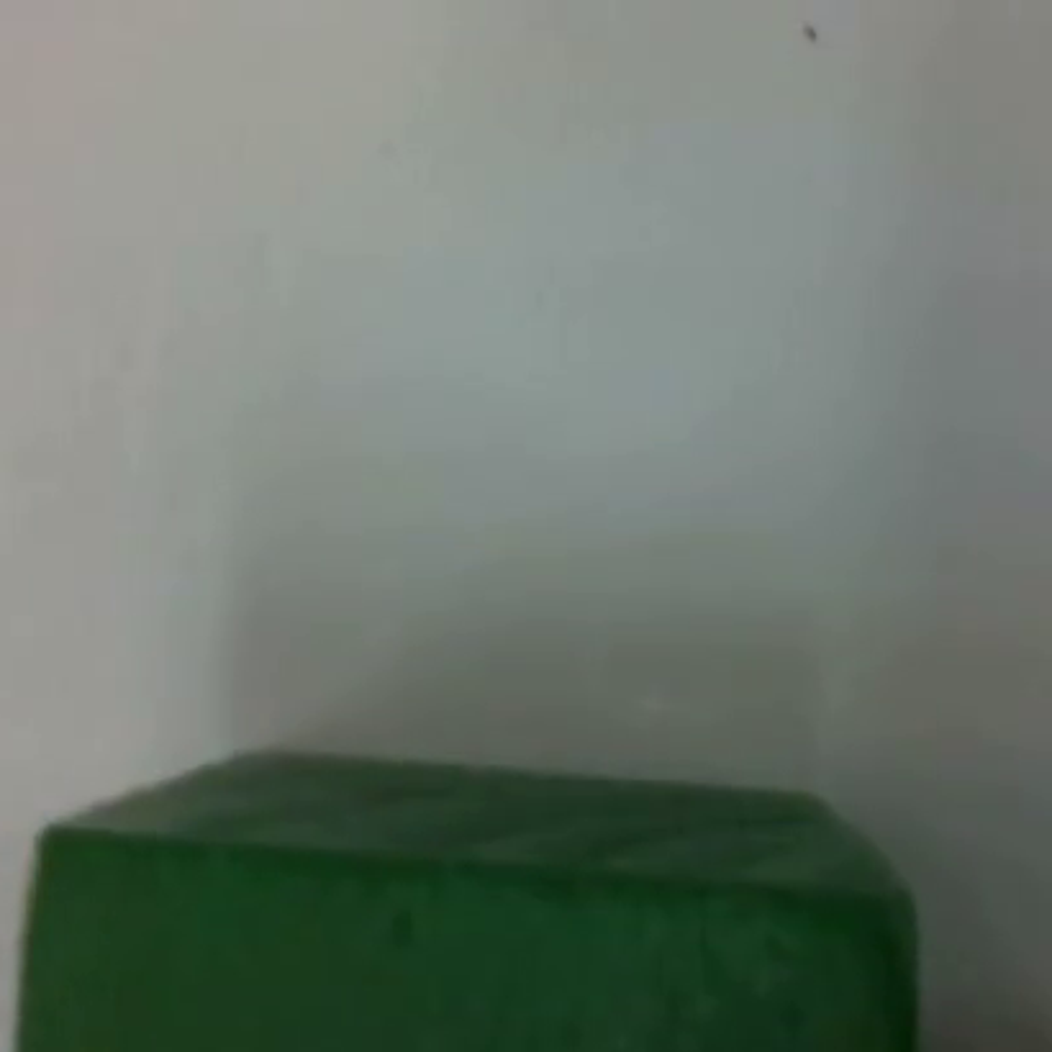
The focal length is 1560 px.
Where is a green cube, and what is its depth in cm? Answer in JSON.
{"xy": [470, 1017], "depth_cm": 8.5}
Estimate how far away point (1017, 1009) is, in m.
0.134
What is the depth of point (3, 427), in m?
0.137
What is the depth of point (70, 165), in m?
0.136
